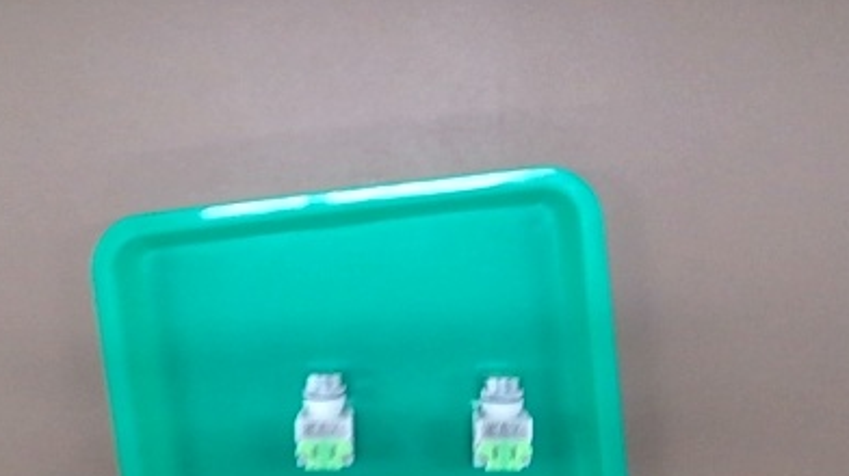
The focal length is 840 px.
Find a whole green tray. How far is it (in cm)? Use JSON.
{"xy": [416, 286], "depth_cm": 57.3}
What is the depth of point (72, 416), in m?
0.59
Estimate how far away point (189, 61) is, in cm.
56.2
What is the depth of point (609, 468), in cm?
55.5
